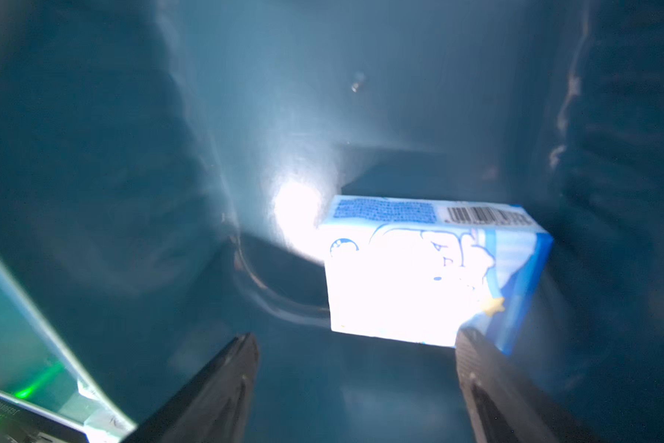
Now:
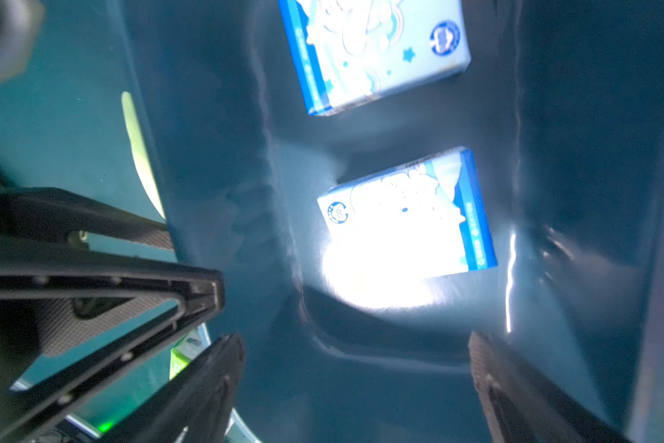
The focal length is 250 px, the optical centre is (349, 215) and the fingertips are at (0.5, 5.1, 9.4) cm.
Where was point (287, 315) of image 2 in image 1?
[217, 268]
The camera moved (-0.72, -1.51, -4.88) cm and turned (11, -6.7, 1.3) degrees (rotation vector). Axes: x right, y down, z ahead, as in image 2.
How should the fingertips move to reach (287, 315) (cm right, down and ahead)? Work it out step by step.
Match in image 1: (217, 268)
Lens distortion: small
Without the rotation = (217, 268) rotated by (-11, 6.7, -1.3) degrees = (247, 319)
Disparity in x = 247 - 287 = -40 px
Pixels from centre = 247 - 349 = -102 px
Depth = (focal length * move right - pixels from centre * move ahead) / disparity = (250 * (-0.72) - (-102) * (-4.88)) / (-40) = (-180 - 497.76) / (-40) = -677.76 / (-40) = 16.9 cm
Right of the camera: about -4.2 cm
Down from the camera: about 6.3 cm
From the fingertips = (right, down, depth) - fingertips = (-4.2, 6.3, 16.9) - (0.5, 5.1, 9.4) = (-4.7, 1.2, 7.5) cm
Would the fingertips close on that exact spot? no
